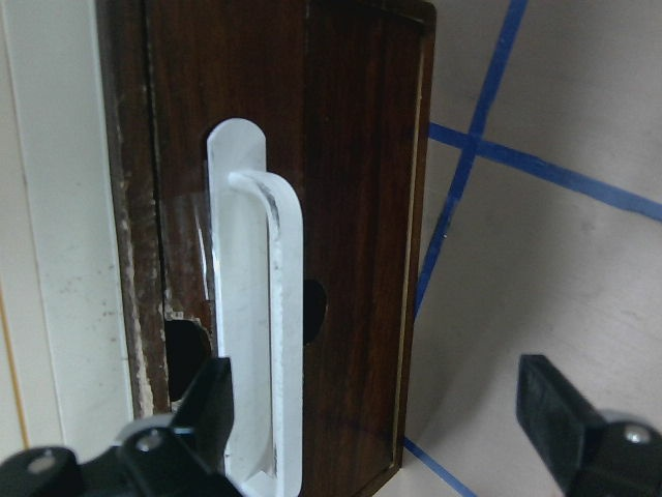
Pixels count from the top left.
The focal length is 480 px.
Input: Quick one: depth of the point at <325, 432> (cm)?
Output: The point at <325, 432> sits about 30.0 centimeters away.
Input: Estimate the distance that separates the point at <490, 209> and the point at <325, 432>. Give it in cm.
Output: It's about 17.2 centimeters.
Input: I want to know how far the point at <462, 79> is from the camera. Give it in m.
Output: 0.294 meters from the camera.
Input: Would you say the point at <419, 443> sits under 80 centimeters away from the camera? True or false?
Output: true
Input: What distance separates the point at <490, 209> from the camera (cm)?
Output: Close to 29.9 centimeters.
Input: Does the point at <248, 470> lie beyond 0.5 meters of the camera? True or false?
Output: false
